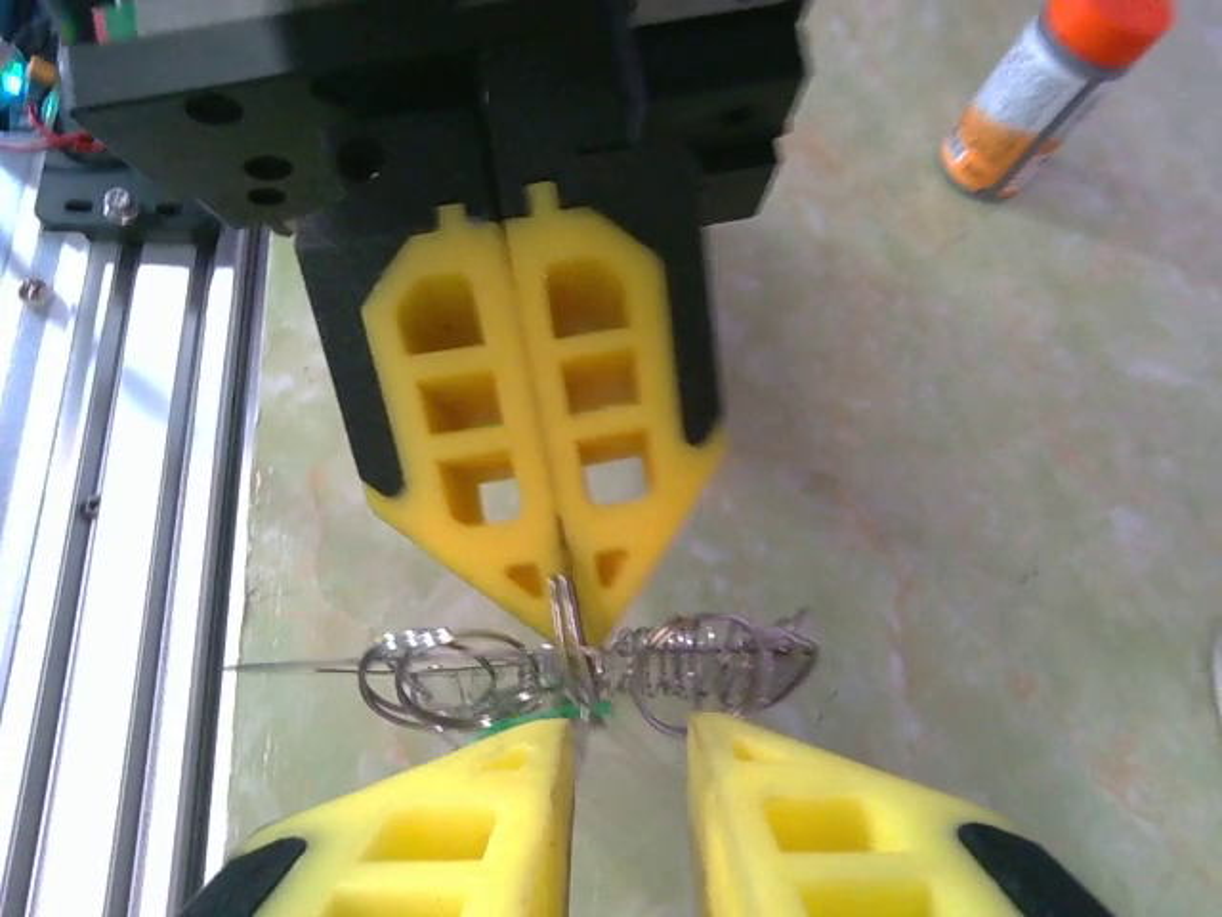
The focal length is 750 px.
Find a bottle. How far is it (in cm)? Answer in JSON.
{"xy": [1079, 46], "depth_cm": 33.8}
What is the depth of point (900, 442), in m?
0.351
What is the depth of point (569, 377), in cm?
10.3
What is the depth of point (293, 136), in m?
0.101
